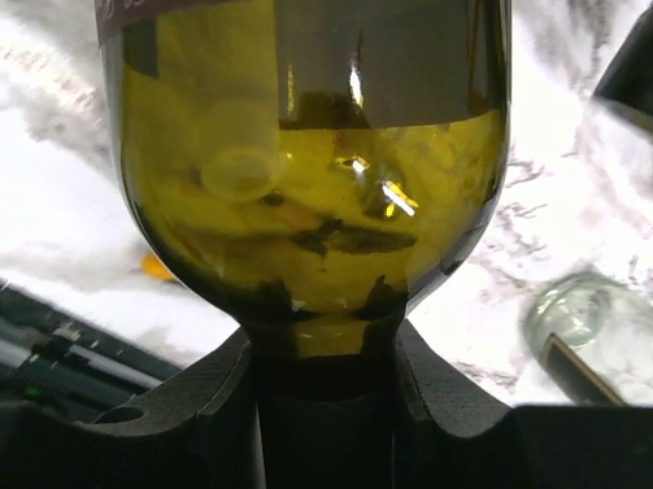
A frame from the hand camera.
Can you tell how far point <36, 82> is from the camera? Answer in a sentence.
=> Along the camera's viewing axis, point <36, 82> is 21.2 centimetres out.
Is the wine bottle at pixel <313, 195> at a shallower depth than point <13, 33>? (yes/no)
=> yes
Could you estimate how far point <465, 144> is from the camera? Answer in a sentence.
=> Point <465, 144> is at a depth of 7.7 centimetres.
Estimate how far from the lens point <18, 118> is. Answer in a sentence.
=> The camera's distance to point <18, 118> comes out to 21.7 centimetres.
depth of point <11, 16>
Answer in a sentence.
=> The camera's distance to point <11, 16> comes out to 20.0 centimetres.
